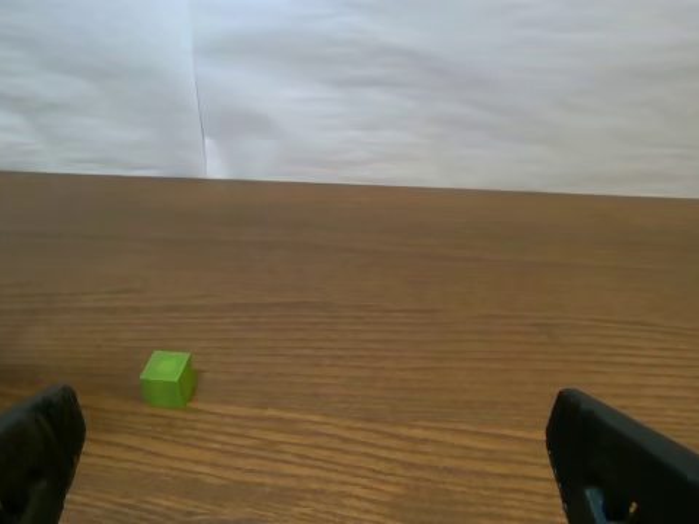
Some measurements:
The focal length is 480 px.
Does the green cube sit on the left-hand side of the gripper in this picture? Answer: yes
How far must you still advance to be level with the green cube? Answer: 0.159 m
